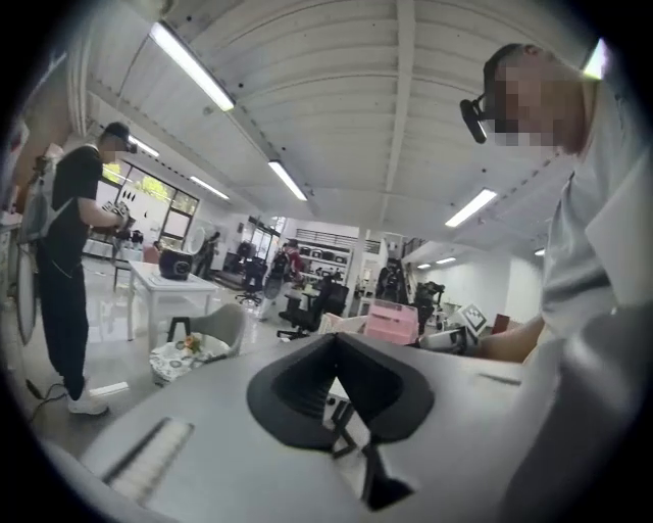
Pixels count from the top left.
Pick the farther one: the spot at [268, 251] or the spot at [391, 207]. spot at [268, 251]
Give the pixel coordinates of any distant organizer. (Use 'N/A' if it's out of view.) [394, 322]
